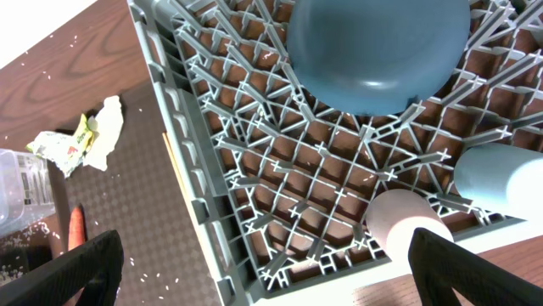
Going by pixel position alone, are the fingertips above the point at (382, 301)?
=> yes
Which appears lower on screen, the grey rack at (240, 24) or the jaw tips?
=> the jaw tips
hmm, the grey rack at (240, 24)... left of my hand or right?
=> left
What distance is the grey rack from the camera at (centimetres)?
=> 42.5
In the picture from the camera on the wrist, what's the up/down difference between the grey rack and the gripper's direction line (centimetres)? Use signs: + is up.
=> 7.4
